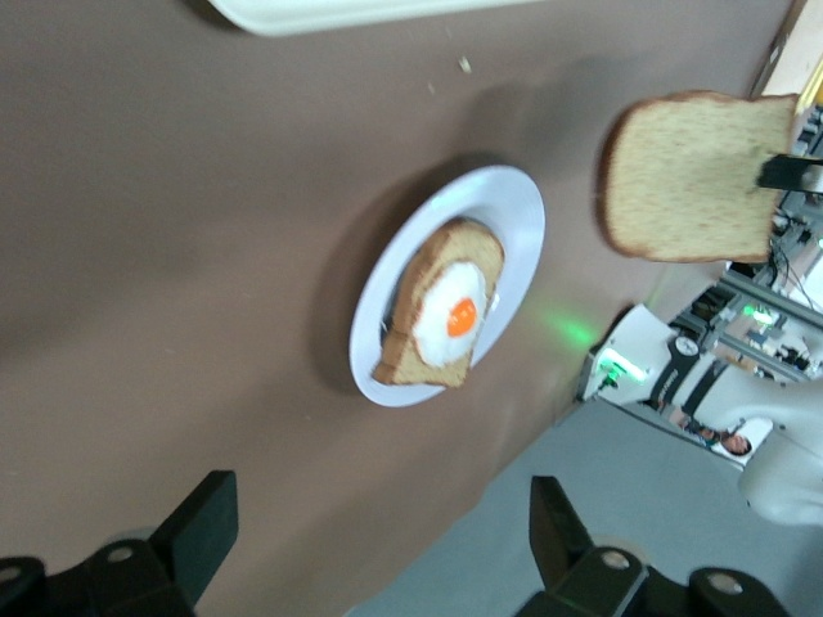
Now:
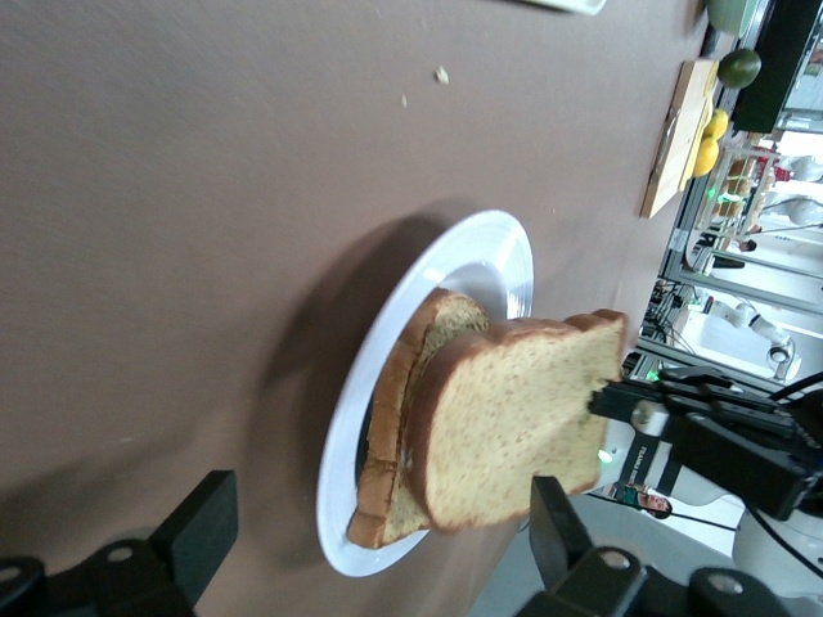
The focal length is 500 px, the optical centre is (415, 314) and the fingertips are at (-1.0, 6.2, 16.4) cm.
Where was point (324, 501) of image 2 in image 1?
[355, 349]
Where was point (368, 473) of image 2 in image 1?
[388, 339]
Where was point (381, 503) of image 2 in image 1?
[394, 357]
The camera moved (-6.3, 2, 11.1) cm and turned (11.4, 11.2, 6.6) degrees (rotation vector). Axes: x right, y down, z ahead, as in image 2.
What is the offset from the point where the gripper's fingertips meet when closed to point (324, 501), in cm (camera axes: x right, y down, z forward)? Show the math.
In image 1: (355, 349)
Lens distortion: small
Without the rotation = (355, 349) rotated by (-11.4, -11.2, -6.6) degrees = (259, 469)
Shift in x = 259 - 324 = -65 px
Pixels from centre = 259 - 415 = -156 px
Depth = (focal length * move right - pixels from centre * move ahead) / shift = (500 * (-6.3) - (-156) * 11.1) / (-65) = (-3150 - (-1731.6)) / (-65) = -1418.4 / (-65) = 21.8 cm
Right of the camera = (x - centre x) * depth / focal length = (324 - 415) * 21.8 / 500 = -4.0 cm
Down from the camera = (y - centre y) * depth / focal length = (501 - 314) * 21.8 / 500 = 8.2 cm
From the fingertips = (right, down, depth) - fingertips = (-4.0, 8.2, 21.8) - (-1.0, 6.2, 16.4) = (-3.0, 2.0, 5.4) cm
Between the fingers? no
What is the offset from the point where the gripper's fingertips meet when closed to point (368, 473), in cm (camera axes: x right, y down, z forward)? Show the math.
In image 1: (388, 339)
Lens distortion: small
Without the rotation = (388, 339) rotated by (-11.4, -11.2, -6.6) degrees = (294, 453)
Shift in x = 294 - 368 = -74 px
Pixels from centre = 294 - 415 = -121 px
Depth = (focal length * move right - pixels from centre * move ahead) / shift = (500 * (-6.3) - (-121) * 11.1) / (-74) = (-3150 - (-1343.1)) / (-74) = -1806.9 / (-74) = 24.4 cm
Right of the camera = (x - centre x) * depth / focal length = (368 - 415) * 24.4 / 500 = -2.3 cm
Down from the camera = (y - centre y) * depth / focal length = (473 - 314) * 24.4 / 500 = 7.8 cm
From the fingertips = (right, down, depth) - fingertips = (-2.3, 7.8, 24.4) - (-1.0, 6.2, 16.4) = (-1.3, 1.6, 8.0) cm
Between the fingers? no
